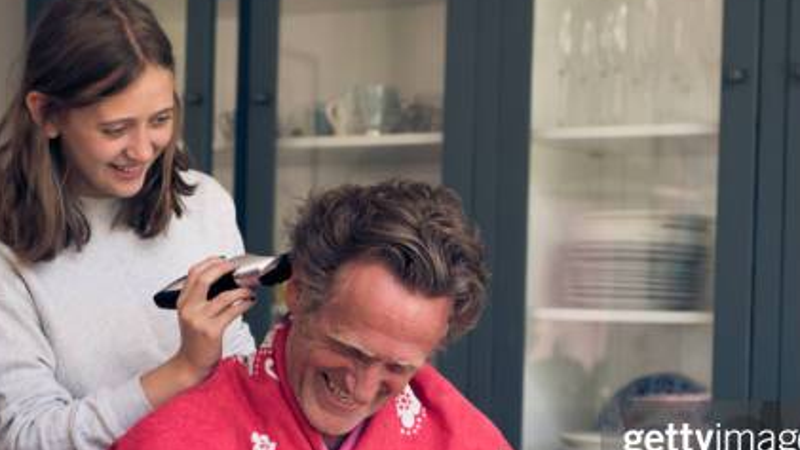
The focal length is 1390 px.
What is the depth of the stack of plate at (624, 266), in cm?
282.4
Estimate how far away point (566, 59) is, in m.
2.877
